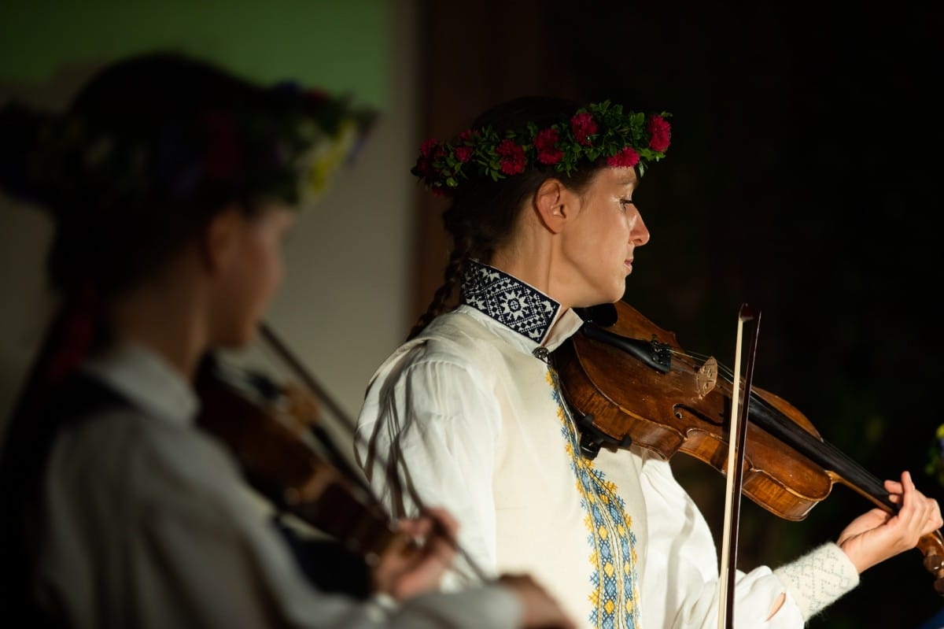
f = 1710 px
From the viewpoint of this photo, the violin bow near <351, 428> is 4.9 ft away.
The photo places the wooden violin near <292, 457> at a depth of 4.3 ft.
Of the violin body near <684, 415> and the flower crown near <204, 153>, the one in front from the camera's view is the flower crown.
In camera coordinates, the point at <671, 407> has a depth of 6.4 ft.
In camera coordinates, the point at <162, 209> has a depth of 4.2 ft.
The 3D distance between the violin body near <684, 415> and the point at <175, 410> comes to 2.7 ft.
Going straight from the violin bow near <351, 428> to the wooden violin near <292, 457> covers 0.6 ft.
